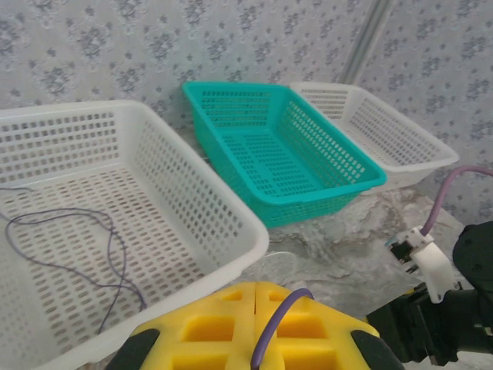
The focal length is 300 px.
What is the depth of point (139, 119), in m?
0.482
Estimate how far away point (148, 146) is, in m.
0.478
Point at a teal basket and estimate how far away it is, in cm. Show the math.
Position in the image: (291, 166)
Opposite edges: (218, 82), (337, 211)
Size in the image = sqrt((337 - 218)^2 + (211 - 82)^2) = 176 px
Physical size ≈ 35.1 cm
Distance from the camera = focal length * physical size / size in the image = 300 * 35.1 / 176 = 59.8 cm
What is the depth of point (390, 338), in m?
0.314
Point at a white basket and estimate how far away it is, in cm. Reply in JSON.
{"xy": [108, 157], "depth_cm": 49.6}
